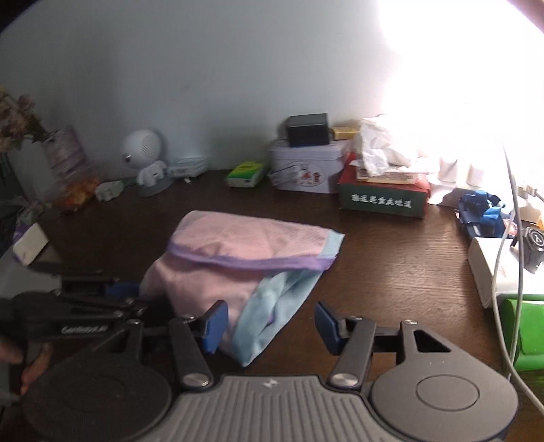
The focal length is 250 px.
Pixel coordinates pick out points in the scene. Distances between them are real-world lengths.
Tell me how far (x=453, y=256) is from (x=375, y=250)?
85 millimetres

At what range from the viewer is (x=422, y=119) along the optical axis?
0.874ft

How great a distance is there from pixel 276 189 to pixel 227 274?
0.201m

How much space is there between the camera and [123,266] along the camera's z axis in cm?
30.5

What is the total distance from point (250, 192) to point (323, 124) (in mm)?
151

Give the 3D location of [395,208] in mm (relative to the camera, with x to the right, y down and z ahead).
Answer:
(142, -43, 264)

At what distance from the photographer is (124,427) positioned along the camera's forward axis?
3.5cm

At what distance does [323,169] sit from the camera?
1.023 ft

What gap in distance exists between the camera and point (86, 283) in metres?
0.191

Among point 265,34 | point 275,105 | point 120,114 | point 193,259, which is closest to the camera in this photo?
point 193,259

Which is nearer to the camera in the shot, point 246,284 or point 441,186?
point 246,284

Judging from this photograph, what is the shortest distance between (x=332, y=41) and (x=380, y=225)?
10.00 inches

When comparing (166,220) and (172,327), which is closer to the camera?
(172,327)

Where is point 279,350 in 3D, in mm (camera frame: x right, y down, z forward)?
(6, 80, 182)

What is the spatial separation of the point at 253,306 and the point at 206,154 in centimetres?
39.5

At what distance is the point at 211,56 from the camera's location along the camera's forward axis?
0.324 m

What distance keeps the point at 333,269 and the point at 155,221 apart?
0.290 m

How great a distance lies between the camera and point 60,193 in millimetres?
583

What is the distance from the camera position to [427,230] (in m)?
0.241

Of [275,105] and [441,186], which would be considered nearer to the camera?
[441,186]

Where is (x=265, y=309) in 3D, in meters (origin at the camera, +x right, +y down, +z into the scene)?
(-0.004, 0.045, 0.175)

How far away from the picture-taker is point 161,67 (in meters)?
0.364

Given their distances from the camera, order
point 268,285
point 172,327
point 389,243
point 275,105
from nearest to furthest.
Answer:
point 172,327
point 268,285
point 389,243
point 275,105
